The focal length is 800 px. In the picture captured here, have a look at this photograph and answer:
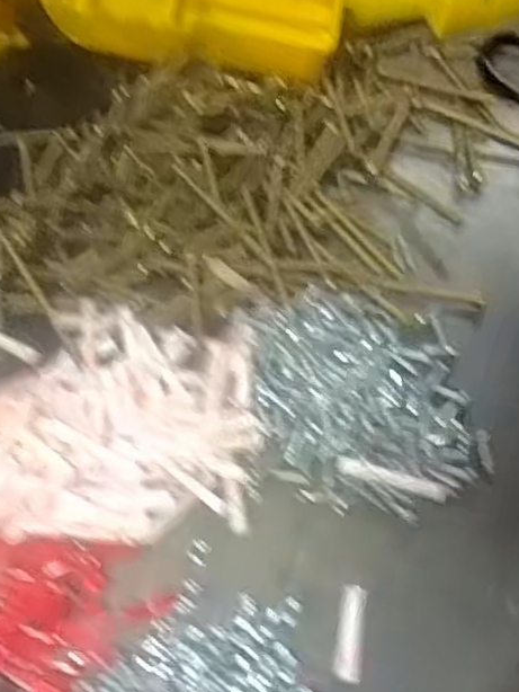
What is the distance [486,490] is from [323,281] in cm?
9.7

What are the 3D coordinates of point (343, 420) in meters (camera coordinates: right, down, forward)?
(0.028, 0.025, 0.266)

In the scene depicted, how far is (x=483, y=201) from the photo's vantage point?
0.333 metres

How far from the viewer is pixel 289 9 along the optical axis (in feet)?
1.135

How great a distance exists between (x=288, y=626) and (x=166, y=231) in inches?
5.85

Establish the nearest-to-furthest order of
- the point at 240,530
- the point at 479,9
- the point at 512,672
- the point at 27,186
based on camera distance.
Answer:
the point at 512,672
the point at 240,530
the point at 27,186
the point at 479,9

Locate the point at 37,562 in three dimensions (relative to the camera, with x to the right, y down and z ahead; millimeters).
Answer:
(-68, 67, 241)

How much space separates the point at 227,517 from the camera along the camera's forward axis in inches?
10.09

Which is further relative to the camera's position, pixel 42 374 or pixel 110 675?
pixel 42 374

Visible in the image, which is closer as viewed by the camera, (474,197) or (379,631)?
(379,631)

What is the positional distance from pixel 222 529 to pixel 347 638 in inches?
2.04

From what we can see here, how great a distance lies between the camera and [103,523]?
0.824 feet

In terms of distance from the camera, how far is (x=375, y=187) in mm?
333

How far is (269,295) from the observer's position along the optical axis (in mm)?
301

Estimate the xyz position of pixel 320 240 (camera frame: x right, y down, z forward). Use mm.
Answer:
(24, -40, 313)

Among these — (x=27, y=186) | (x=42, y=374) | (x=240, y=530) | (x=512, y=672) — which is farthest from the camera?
(x=27, y=186)

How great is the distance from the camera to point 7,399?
0.280m

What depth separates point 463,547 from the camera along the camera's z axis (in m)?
0.245

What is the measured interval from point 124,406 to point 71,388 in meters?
0.022

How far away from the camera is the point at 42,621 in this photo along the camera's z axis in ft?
0.759

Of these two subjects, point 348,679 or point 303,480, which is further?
point 303,480

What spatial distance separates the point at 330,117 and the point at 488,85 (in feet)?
0.247

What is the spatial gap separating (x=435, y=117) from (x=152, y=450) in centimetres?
19.6
